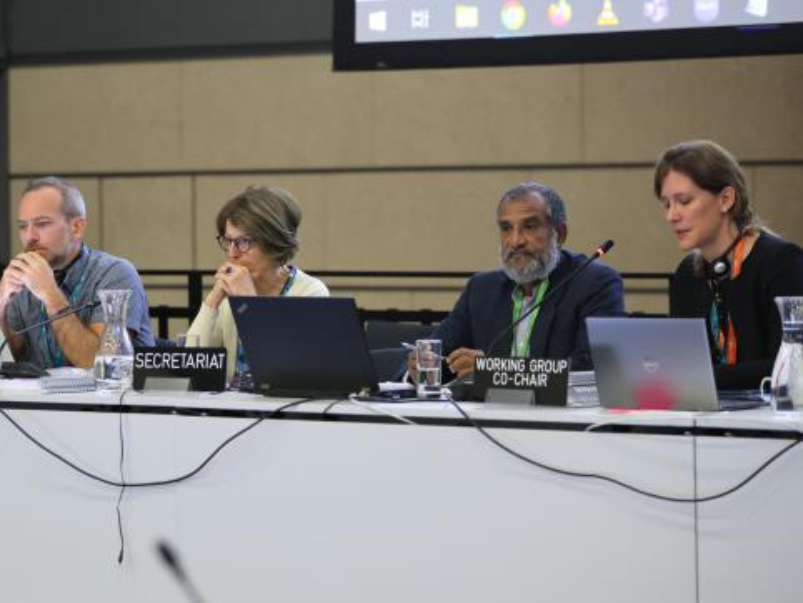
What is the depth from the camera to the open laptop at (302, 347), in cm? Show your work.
Edges: (237, 358), (373, 359)
True size across the view ≈ 28.0 cm
Size in the image = √((373 − 237)² + (359 − 358)²) = 136 px
Focal length ≈ 2680 px
Depth = focal length × true size ÷ size in the image = 2680 × 28.0 ÷ 136 = 551.8 cm
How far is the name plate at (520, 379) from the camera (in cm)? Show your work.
Edges: (472, 381), (568, 384)
True size across the view ≈ 19.3 cm
Size in the image = √((568 − 472)² + (384 − 381)²) = 96 px
Depth = focal length × true size ÷ size in the image = 2680 × 19.3 ÷ 96 = 538.8 cm
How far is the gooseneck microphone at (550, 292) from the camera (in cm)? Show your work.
Edges: (613, 239), (511, 354)
True size across the view ≈ 35.1 cm
Size in the image = √((613 − 511)² + (354 − 239)²) = 154 px
Depth = focal length × true size ÷ size in the image = 2680 × 35.1 ÷ 154 = 610.8 cm
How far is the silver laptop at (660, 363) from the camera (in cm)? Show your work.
Edges: (593, 365), (715, 366)
True size across the view ≈ 23.5 cm
Size in the image = √((715 − 593)² + (366 − 365)²) = 122 px
Depth = focal length × true size ÷ size in the image = 2680 × 23.5 ÷ 122 = 516.2 cm
